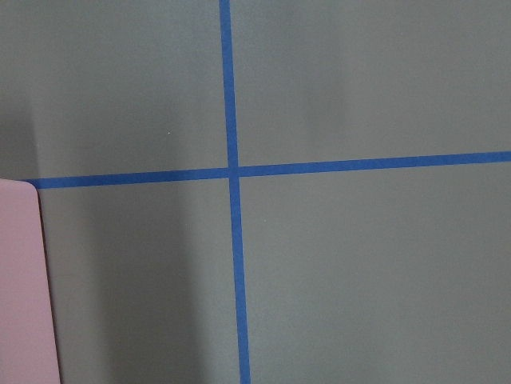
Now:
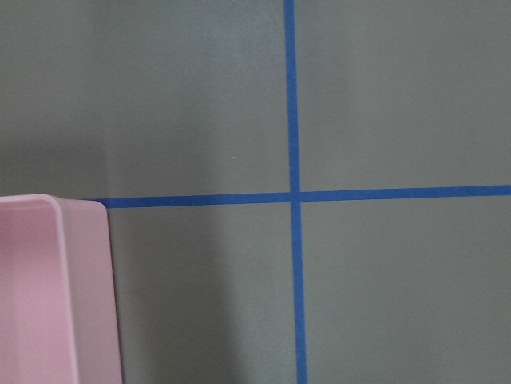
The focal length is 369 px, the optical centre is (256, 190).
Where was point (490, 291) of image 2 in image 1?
[432, 262]
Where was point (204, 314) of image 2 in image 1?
[144, 295]
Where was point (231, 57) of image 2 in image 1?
[162, 29]
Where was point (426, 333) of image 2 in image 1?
[370, 306]
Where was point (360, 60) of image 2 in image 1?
[296, 30]
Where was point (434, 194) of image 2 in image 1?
[374, 165]
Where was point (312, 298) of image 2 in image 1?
[254, 275]
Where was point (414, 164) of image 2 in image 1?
[353, 136]
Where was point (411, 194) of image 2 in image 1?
[351, 167]
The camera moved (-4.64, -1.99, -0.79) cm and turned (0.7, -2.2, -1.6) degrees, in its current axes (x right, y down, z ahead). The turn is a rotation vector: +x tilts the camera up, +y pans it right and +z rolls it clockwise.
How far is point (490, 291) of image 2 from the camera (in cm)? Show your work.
In image 1: (432, 262)
Lens distortion: small
With the camera's turn undone = (432, 262) rotated by (-0.7, 2.2, 1.6) degrees = (448, 273)
Disparity in x = 448 - 490 = -42 px
Pixels from centre = 448 - 256 = 192 px
Depth = (focal length · move right - pixels from centre · move ahead) / disparity = (369 · (-4.64) - 192 · (-0.79)) / (-42) = (-1712.16 - (-151.68)) / (-42) = -1560.48 / (-42) = 37.2 cm
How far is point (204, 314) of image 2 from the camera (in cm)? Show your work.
In image 1: (144, 295)
Lens distortion: small
With the camera's turn undone = (144, 295) rotated by (-0.7, 2.2, 1.6) degrees = (156, 296)
Disparity in x = 156 - 204 = -48 px
Pixels from centre = 156 - 256 = -100 px
Depth = (focal length · move right - pixels from centre · move ahead) / disparity = (369 · (-4.64) - (-100) · (-0.79)) / (-48) = (-1712.16 - 79) / (-48) = -1791.16 / (-48) = 37.3 cm
